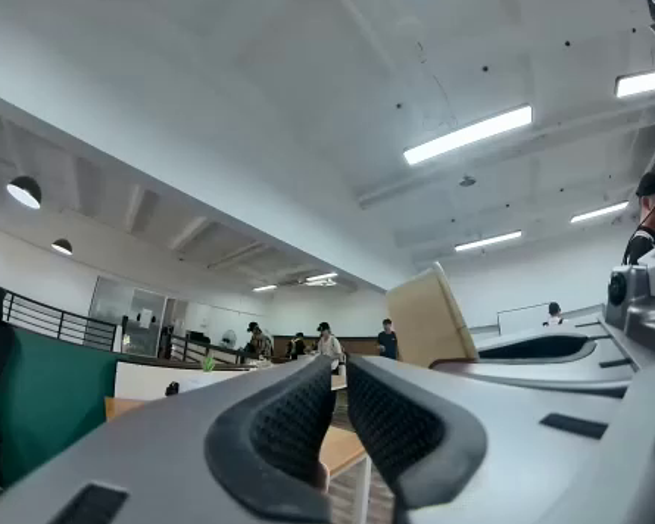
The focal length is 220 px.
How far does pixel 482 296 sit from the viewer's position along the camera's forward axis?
4120 millimetres

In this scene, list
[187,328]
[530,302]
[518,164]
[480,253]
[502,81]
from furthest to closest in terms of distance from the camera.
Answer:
[187,328]
[480,253]
[530,302]
[518,164]
[502,81]

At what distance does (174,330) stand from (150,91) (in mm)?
5413

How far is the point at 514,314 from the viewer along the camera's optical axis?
361.4 cm

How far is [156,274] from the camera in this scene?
4.873m

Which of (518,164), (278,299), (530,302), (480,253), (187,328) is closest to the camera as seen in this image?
(518,164)

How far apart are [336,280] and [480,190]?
387.4 cm

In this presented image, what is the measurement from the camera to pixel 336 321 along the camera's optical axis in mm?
5755

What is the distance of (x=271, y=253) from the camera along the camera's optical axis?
5.362 metres

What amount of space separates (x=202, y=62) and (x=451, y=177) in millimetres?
3294

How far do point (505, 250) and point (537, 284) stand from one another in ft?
3.279

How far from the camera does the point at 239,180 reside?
1.810m

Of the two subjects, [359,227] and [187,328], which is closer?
[359,227]

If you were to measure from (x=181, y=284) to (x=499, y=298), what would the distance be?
24.677 feet

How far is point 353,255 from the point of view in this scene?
305.4 centimetres

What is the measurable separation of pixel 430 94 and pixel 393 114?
468 millimetres

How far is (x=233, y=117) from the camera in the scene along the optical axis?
1837 mm

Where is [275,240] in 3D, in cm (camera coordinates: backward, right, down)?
(-207.3, -49.0, -20.1)

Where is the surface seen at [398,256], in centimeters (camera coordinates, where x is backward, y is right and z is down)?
(-435.4, 142.6, -9.7)

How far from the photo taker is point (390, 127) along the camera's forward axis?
2344 mm

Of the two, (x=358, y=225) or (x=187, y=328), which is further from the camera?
(x=187, y=328)

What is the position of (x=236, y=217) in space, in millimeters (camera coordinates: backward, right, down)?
(-1725, -749, -363)

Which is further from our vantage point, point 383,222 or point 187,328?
point 187,328
